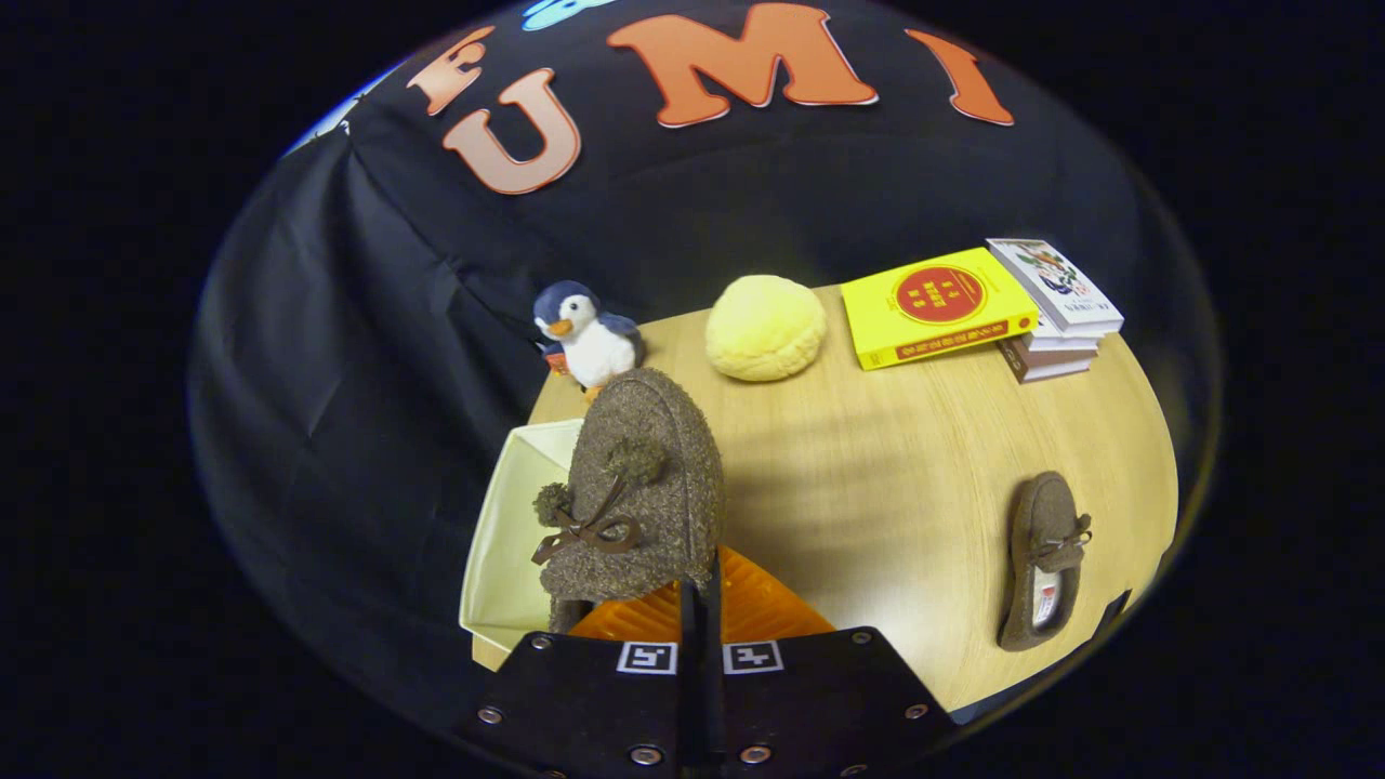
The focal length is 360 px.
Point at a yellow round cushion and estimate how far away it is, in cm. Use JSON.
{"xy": [766, 322], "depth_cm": 41.9}
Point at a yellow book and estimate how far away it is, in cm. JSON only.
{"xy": [945, 304], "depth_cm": 38.1}
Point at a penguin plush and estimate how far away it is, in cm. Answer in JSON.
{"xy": [598, 339], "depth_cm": 52.6}
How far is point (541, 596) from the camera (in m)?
0.31
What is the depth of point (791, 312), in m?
0.42
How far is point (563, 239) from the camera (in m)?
0.64
